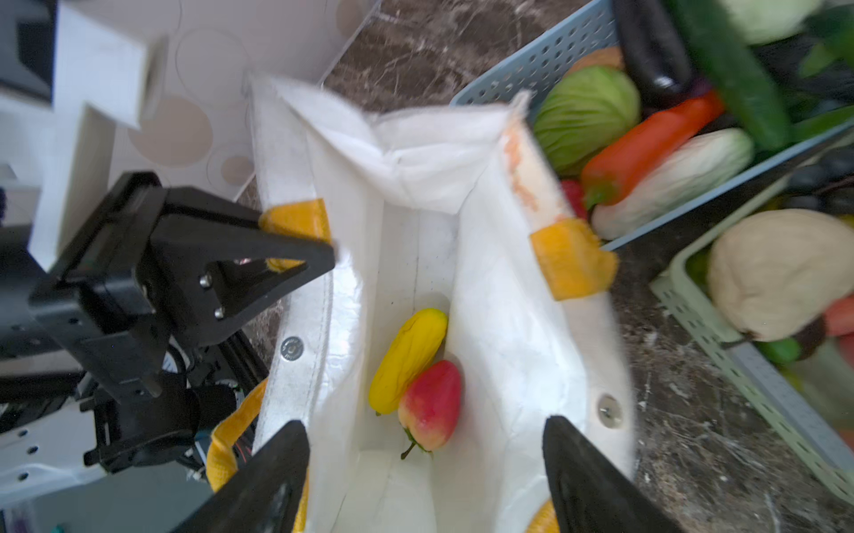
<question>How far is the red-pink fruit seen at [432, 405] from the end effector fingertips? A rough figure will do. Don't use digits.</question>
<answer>twenty centimetres</answer>
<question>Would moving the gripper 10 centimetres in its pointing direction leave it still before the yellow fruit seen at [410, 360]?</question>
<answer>yes</answer>
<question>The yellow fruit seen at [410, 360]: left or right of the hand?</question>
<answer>left</answer>
